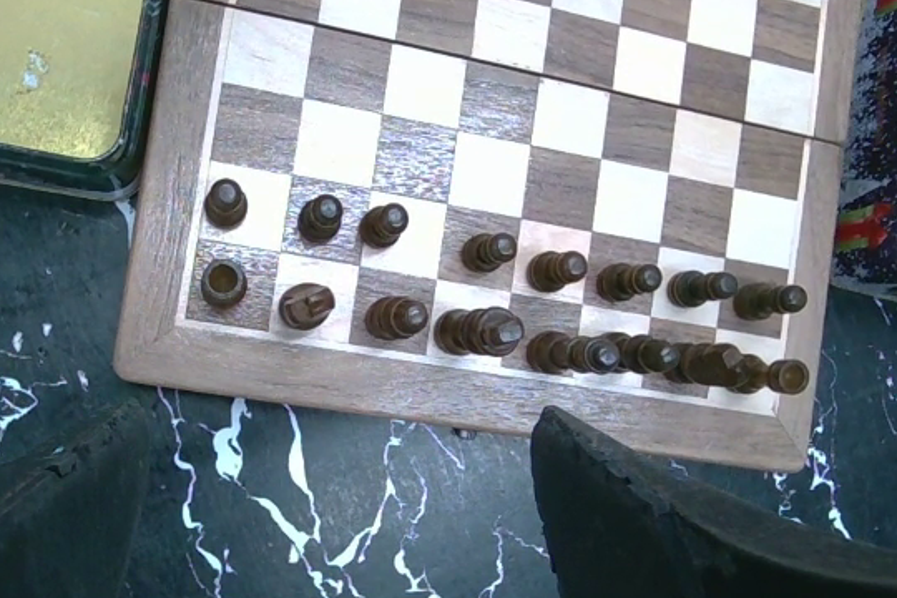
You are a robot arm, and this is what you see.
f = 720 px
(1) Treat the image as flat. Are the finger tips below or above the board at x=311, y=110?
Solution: below
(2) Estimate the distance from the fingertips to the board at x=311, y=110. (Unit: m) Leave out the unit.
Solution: 0.160
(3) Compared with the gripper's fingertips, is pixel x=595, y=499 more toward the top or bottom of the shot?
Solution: bottom
